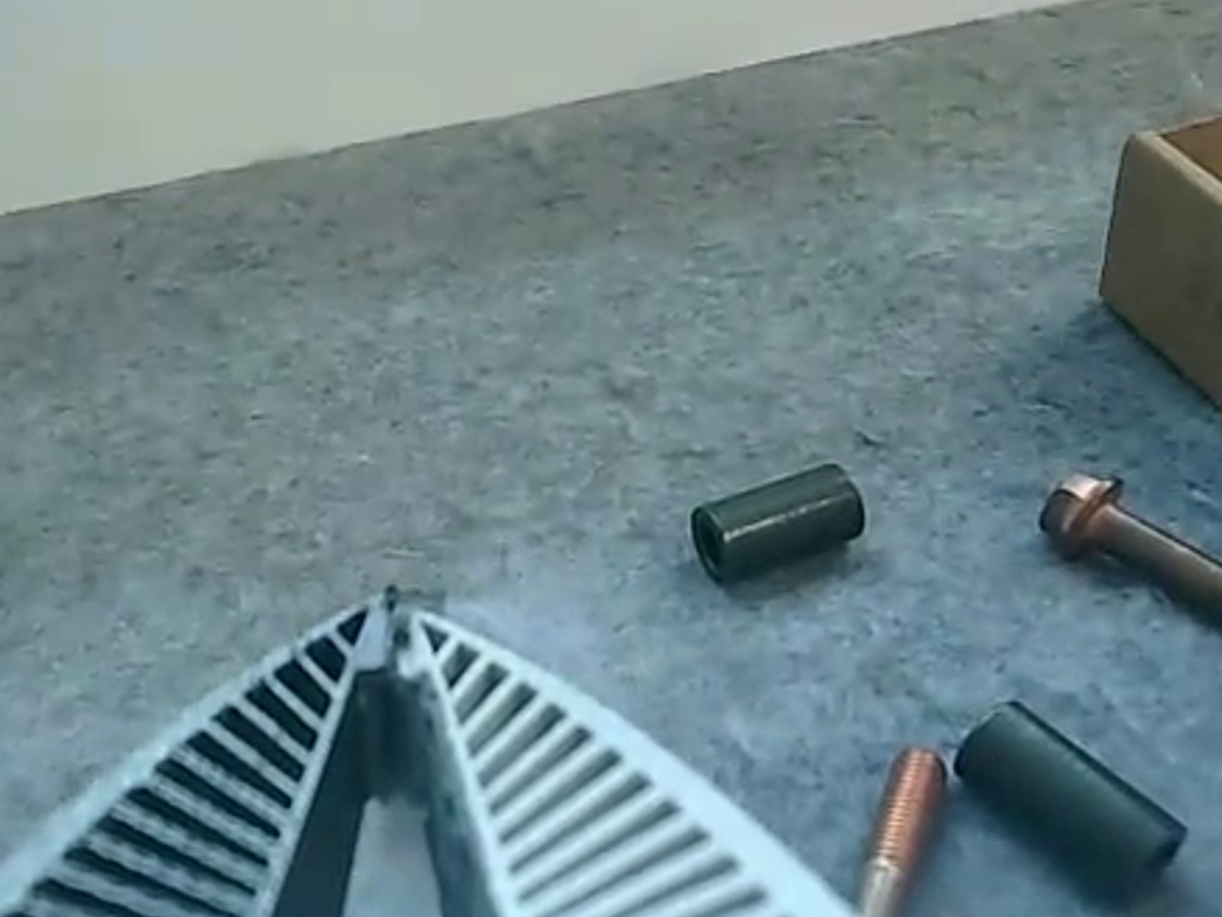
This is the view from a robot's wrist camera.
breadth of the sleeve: 0.7 in
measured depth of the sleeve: 10.8 in
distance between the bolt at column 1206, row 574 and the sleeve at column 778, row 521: 3.3 in
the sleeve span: 1.5 in
